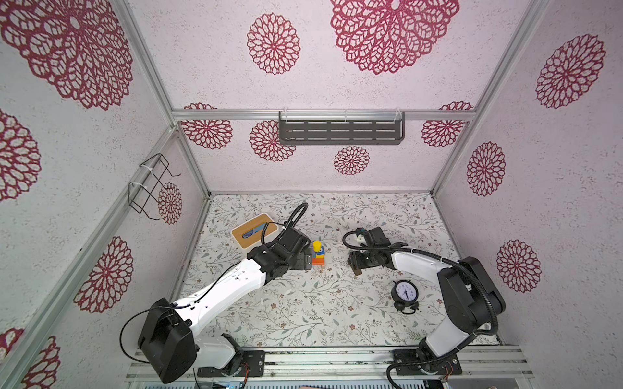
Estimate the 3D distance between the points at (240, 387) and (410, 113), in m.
1.112
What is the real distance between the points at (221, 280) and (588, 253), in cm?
87.2
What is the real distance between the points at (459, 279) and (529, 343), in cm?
54.8
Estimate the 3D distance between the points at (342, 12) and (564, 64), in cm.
62.2
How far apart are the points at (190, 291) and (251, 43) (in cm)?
88.8
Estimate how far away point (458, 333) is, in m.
0.529
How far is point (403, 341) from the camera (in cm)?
80.2
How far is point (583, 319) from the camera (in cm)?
60.2
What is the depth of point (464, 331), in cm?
48.9
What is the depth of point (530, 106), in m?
0.747
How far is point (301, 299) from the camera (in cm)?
88.8
